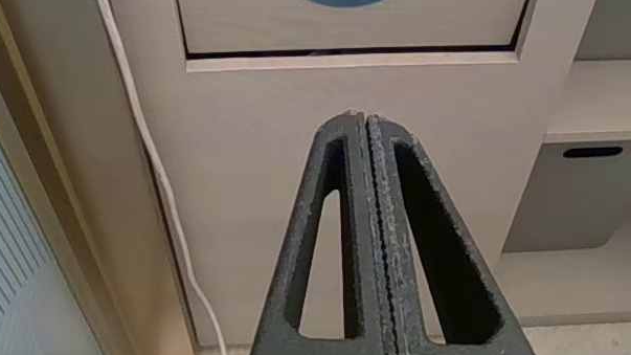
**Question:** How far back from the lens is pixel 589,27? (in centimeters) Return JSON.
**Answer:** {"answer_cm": 75.4}

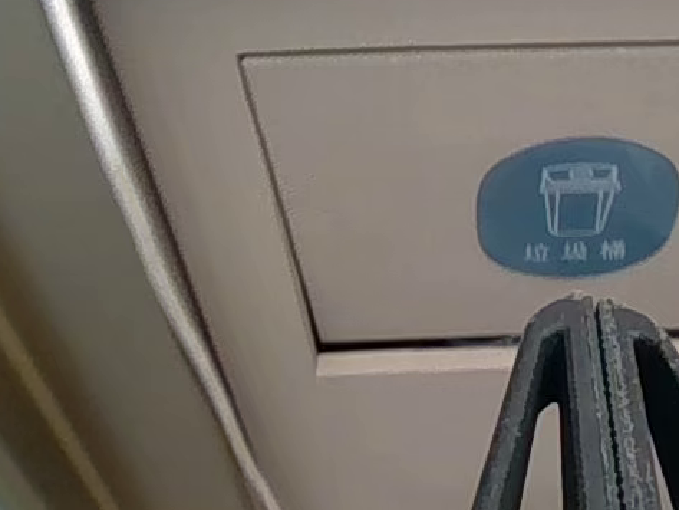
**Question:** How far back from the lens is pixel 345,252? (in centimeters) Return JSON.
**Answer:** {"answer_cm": 48.8}

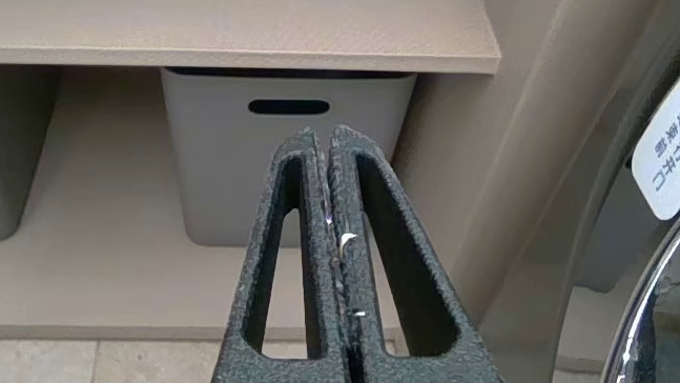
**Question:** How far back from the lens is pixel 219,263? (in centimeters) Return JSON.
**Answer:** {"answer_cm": 83.8}

